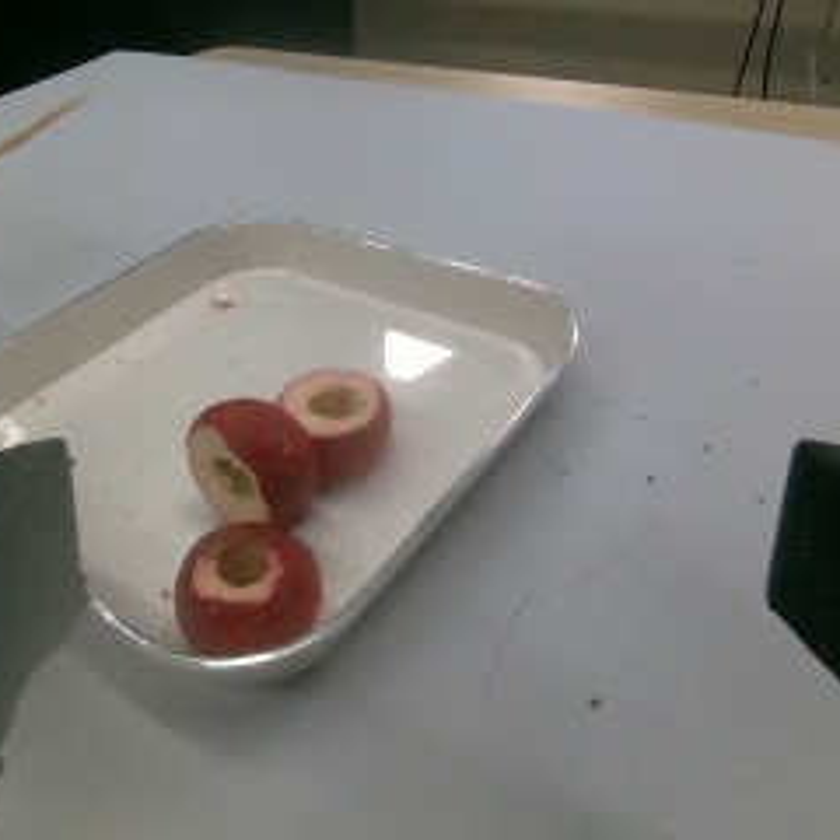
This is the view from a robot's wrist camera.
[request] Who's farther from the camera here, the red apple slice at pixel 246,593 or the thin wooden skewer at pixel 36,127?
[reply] thin wooden skewer
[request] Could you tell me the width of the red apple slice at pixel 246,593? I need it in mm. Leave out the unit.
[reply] 28
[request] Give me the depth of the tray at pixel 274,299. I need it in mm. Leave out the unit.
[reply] 266
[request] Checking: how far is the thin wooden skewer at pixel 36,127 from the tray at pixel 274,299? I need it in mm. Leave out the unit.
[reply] 284
